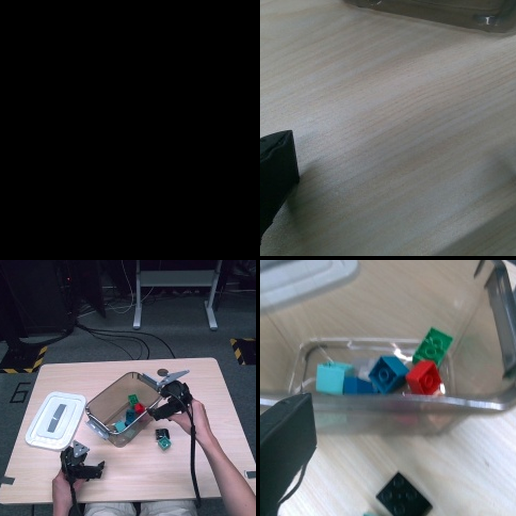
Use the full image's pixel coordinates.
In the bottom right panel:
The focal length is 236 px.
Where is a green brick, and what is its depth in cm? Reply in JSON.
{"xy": [433, 344], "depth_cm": 28.7}
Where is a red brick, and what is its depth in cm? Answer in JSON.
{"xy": [423, 377], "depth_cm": 25.9}
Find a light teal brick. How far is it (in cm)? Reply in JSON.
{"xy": [330, 377], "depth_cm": 25.7}
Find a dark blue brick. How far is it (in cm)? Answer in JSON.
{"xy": [389, 372], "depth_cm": 26.5}
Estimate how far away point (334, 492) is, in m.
0.233
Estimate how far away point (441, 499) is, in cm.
23.4
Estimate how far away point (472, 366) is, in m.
0.234
